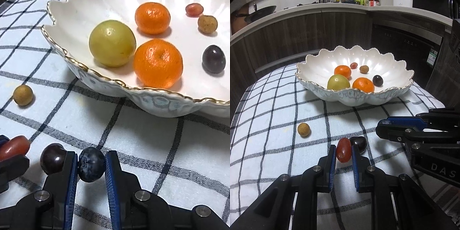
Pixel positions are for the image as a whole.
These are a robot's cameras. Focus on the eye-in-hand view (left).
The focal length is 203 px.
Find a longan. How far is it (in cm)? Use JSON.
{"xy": [23, 95], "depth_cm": 20.6}
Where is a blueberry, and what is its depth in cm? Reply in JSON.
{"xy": [91, 164], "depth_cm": 11.3}
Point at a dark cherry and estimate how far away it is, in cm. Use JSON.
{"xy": [52, 157], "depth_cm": 14.8}
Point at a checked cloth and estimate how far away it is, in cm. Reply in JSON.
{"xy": [203, 155], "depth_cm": 14.4}
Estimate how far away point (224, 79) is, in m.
0.173
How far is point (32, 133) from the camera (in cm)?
19.3
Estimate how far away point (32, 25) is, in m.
0.320
